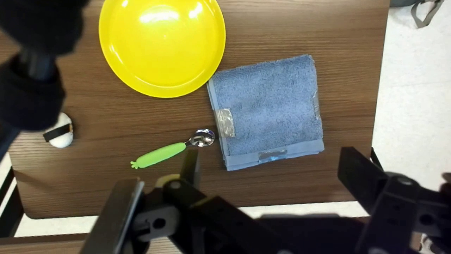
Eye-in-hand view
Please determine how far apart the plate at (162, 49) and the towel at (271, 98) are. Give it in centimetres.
I get 19.1 cm.
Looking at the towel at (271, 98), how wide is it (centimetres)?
17.6 cm
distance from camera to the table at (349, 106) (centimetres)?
Estimated at 45.7 cm.
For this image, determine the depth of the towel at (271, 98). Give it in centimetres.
Around 42.7 cm.
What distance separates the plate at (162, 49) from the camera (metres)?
Maybe 0.410 m.
